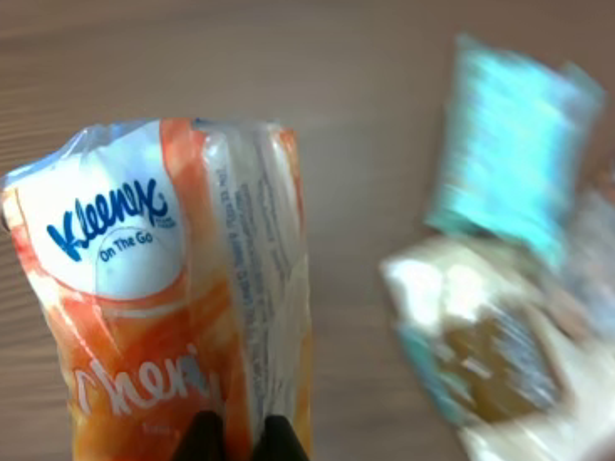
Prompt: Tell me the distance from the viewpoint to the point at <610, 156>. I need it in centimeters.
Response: 37.9

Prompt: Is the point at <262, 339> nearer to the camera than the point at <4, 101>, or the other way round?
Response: point at <262, 339>

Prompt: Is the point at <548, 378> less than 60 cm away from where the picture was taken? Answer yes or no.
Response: yes

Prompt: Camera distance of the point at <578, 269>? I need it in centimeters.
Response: 36.0

